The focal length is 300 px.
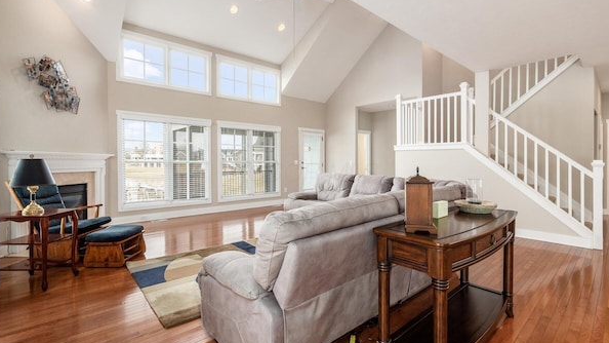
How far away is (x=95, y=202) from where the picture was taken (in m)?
5.10

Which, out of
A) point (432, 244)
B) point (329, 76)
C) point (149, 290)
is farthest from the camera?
point (329, 76)

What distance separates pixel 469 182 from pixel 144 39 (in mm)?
6160

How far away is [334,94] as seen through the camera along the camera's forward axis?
849 cm

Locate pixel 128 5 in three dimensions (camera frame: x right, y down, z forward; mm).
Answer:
(-3065, -2896, 5264)

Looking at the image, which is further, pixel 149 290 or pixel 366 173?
pixel 366 173

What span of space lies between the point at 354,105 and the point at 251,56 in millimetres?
2919

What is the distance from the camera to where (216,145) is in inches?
262

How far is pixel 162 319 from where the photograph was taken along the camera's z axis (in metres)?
2.17

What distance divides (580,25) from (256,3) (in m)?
5.17

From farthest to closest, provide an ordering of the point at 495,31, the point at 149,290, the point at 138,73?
the point at 138,73 → the point at 495,31 → the point at 149,290

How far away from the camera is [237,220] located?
575 cm

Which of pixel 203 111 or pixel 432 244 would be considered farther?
pixel 203 111

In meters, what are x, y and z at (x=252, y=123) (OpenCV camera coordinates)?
(-1.24, -1.16, 7.21)

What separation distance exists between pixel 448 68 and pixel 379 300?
7.17 metres

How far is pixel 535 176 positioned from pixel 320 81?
5.31 metres

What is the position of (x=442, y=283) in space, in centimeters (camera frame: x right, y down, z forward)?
(66, 53, 139)

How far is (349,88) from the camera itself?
8.12 metres

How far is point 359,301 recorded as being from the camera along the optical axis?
1833mm

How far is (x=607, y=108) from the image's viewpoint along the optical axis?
20.1 feet

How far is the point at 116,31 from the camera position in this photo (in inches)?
193

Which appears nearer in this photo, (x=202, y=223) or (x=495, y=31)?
(x=495, y=31)

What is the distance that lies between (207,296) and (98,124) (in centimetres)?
468
